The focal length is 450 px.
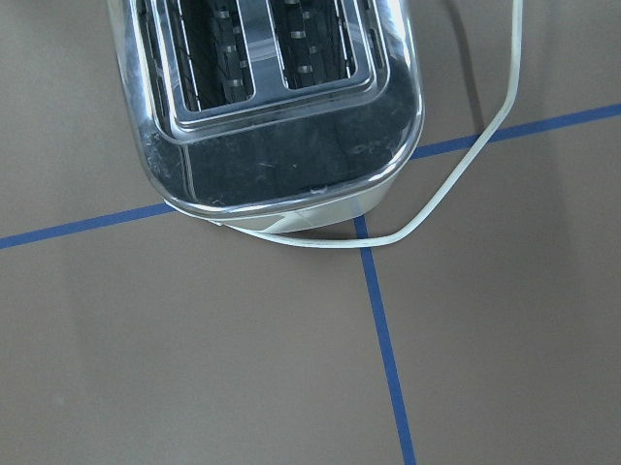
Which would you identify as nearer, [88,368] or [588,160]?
[588,160]

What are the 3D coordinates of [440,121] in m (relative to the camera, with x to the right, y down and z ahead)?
(0.116, -0.101, 0.404)

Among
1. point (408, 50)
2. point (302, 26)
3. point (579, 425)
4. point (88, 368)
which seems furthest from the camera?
point (88, 368)

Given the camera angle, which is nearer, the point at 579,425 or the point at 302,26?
the point at 302,26

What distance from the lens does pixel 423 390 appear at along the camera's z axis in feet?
1.292

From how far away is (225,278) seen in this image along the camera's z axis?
41.5 centimetres

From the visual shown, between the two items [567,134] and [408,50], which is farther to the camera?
[567,134]

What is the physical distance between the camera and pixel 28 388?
0.427 metres

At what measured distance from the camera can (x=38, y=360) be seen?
428mm

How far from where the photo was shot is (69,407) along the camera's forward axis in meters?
0.423

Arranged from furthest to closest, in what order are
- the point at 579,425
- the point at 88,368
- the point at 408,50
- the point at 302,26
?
the point at 88,368, the point at 579,425, the point at 302,26, the point at 408,50

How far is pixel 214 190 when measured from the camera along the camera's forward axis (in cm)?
23.2

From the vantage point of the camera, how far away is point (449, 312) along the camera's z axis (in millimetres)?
395

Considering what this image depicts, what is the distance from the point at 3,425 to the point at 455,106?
520mm

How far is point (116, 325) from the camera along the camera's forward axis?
1.386 ft

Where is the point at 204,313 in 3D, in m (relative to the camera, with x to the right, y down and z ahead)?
(-0.098, 0.073, 0.415)

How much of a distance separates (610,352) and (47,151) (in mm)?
546

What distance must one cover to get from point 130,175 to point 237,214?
23.9cm

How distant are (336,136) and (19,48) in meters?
0.400

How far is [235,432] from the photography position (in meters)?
0.407

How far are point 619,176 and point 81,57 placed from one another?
51.0 centimetres

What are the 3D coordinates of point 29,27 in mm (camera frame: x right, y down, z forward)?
(-281, -207, 447)

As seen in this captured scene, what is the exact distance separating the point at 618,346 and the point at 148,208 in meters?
0.434
